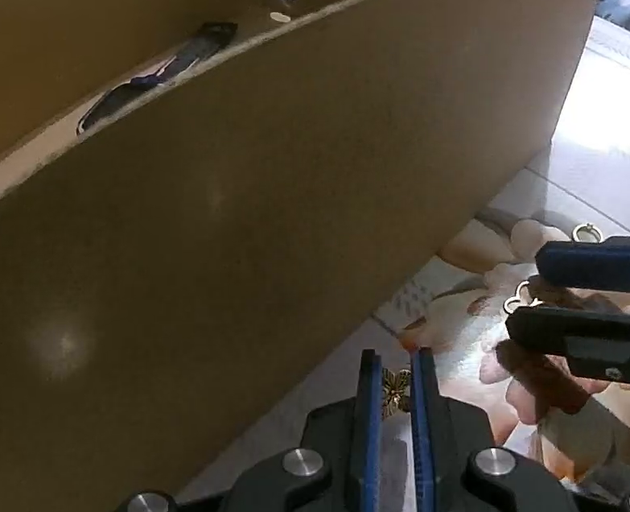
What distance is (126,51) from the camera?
0.827 ft

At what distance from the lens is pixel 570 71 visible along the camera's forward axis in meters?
0.159

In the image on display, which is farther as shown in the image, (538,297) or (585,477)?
(538,297)

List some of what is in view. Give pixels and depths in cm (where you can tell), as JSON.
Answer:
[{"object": "cardboard box", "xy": [146, 311], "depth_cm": 7.1}, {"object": "ring", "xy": [586, 234]}, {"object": "small gold ornament", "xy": [392, 391]}]

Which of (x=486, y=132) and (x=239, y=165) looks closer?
(x=239, y=165)

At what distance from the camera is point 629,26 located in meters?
0.249

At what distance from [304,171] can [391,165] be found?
2.6 cm

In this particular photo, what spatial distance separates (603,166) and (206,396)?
191 millimetres

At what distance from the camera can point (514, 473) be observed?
0.070 meters

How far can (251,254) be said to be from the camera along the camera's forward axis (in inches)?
3.23

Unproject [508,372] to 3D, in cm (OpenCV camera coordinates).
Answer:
(6.0, 3.7, 14.3)

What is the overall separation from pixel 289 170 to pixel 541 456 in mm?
112

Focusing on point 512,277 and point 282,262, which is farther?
point 512,277

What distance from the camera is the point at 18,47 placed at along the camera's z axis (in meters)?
0.203

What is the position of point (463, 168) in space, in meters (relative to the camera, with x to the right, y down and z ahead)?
(0.041, -0.025, 0.134)

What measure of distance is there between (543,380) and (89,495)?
13.1 cm

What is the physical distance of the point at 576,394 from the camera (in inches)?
5.34

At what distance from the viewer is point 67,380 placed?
65 millimetres
